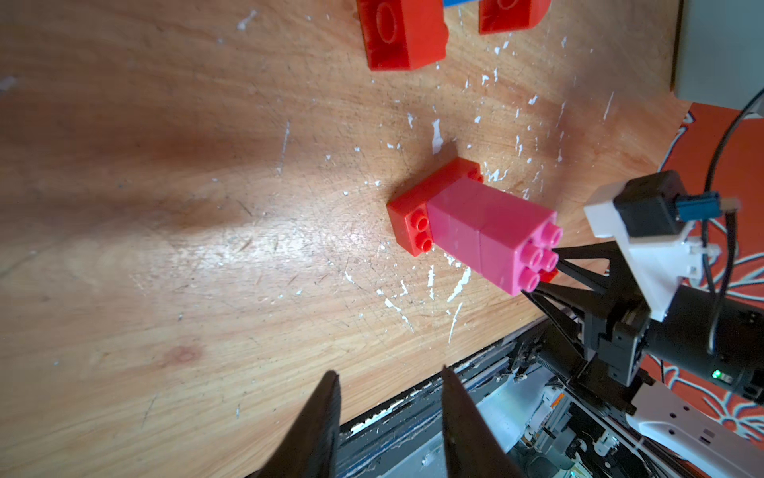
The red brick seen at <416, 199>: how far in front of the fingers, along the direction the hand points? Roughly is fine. Ignoring sideways offset, the red brick seen at <416, 199> is ahead of the fingertips along the approach axis by 9 cm.
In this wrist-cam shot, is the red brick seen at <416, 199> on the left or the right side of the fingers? To bring the tool in line with the red brick seen at <416, 199>, nudge it right.
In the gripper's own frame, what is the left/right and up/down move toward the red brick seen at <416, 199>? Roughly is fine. The sideways and vertical offset from the gripper's axis to the red brick seen at <416, 199> is 2 cm right and 3 cm up.
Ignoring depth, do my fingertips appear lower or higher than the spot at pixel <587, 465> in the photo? The fingertips are higher in the photo.
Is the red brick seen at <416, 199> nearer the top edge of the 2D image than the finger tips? Yes.
